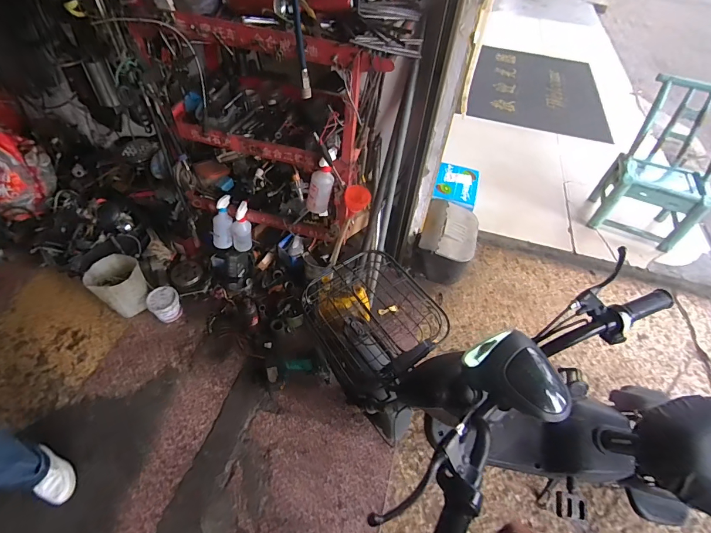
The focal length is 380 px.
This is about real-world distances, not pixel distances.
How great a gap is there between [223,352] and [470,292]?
1078 millimetres

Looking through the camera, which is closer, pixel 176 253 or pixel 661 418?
pixel 661 418

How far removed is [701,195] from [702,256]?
1.123 feet

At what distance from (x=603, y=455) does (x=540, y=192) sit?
57.44 inches

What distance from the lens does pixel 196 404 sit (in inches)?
52.69

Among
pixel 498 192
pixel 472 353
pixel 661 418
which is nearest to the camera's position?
pixel 472 353

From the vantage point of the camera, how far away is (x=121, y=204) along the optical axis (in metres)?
1.599

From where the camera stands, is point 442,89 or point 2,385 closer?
point 442,89

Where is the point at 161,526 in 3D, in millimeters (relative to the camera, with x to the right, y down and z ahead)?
(-567, 756, 1116)

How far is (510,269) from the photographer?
180.4 cm

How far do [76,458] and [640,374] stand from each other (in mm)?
2031

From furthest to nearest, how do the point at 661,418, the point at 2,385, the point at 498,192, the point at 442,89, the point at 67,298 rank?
the point at 498,192
the point at 67,298
the point at 2,385
the point at 442,89
the point at 661,418

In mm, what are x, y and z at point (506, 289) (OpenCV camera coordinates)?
(693, 104, 1743)

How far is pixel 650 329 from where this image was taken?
161.9cm

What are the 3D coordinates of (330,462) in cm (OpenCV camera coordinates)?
(-8.4, 64.5, 126.3)

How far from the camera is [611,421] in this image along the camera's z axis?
1.067 metres

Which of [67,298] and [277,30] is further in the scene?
[67,298]

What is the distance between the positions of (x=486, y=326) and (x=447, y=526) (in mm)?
1207

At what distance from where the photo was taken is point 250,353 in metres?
1.459

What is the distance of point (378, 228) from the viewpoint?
1.490m

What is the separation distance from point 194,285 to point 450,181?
4.205ft

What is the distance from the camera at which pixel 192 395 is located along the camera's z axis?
135.8 centimetres

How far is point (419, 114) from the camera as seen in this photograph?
120.9 cm
